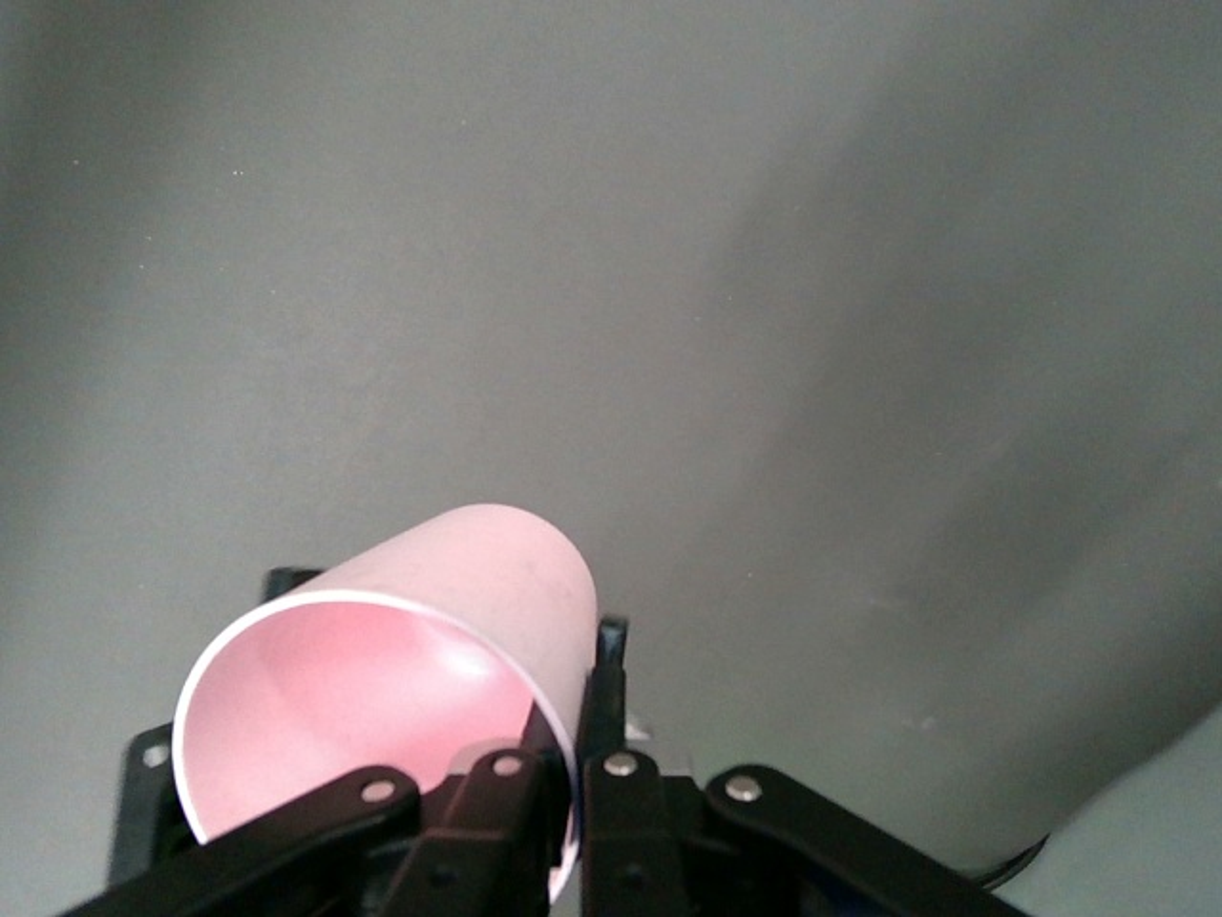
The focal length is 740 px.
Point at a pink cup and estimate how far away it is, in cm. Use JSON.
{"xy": [409, 660], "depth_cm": 19.9}
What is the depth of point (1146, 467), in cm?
58.6
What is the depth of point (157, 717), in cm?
69.5
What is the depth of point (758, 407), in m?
0.570
